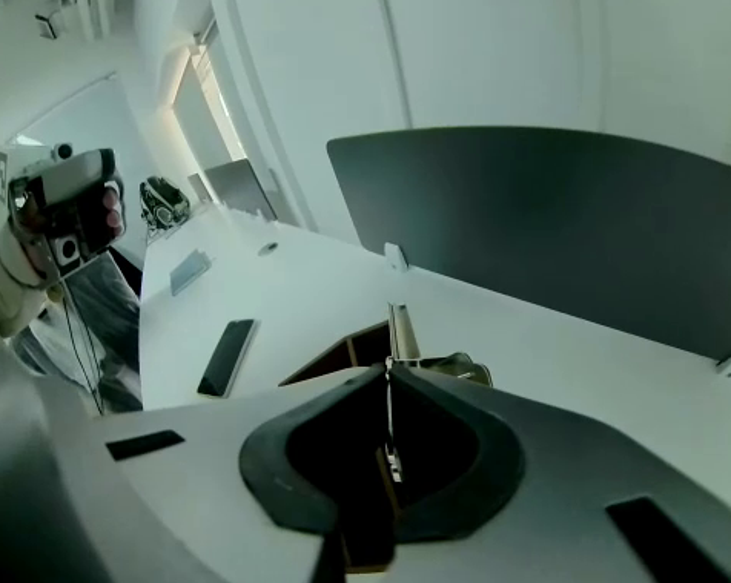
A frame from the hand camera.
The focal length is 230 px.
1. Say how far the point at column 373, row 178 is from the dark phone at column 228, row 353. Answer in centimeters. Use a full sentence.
The segment joining the point at column 373, row 178 and the dark phone at column 228, row 353 has a length of 41.5 centimeters.
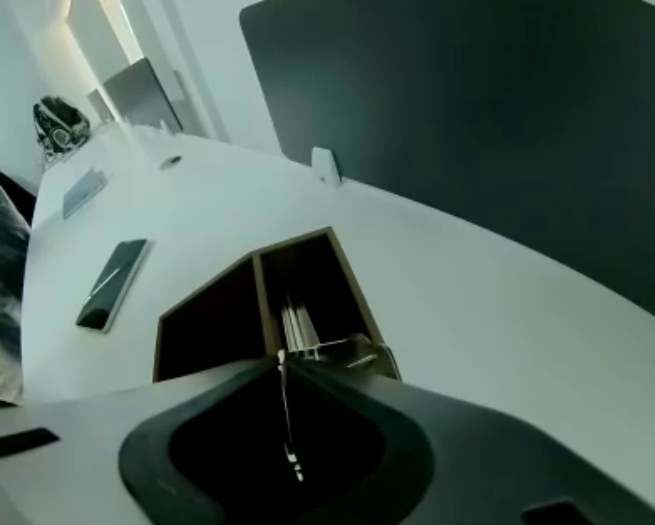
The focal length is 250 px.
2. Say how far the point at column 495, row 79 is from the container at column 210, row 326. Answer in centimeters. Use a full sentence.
The segment joining the point at column 495, row 79 and the container at column 210, row 326 has a length of 31.0 centimeters.
